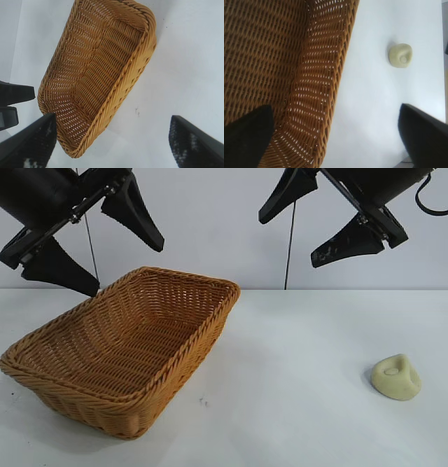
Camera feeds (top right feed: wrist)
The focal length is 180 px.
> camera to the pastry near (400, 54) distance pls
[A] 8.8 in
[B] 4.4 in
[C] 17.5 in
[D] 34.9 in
[C]
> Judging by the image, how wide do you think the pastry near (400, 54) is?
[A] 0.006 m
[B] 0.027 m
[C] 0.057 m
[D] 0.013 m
[C]
